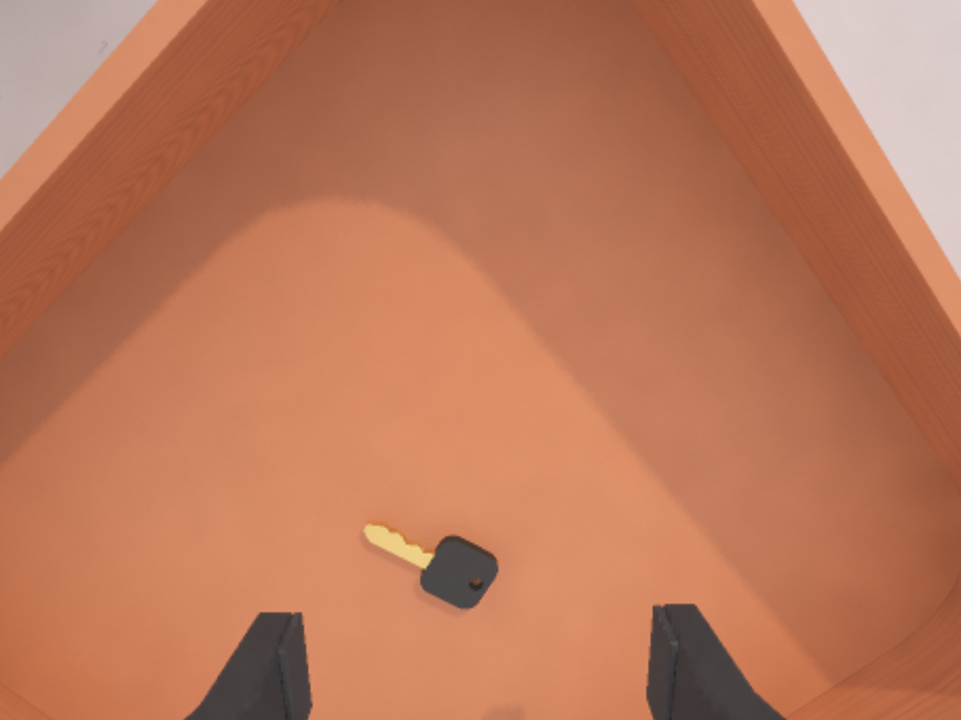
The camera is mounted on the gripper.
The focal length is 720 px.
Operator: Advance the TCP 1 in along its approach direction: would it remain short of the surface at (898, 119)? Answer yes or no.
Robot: Yes
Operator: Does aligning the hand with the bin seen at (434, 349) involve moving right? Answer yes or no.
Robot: No
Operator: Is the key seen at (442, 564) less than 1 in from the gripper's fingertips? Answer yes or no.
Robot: No
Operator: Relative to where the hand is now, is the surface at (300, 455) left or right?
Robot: Left, judging by the image.
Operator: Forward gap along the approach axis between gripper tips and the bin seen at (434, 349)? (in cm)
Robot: 5.0 cm from the fingertips.
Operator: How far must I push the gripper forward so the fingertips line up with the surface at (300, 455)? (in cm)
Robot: Still 5.1 cm.
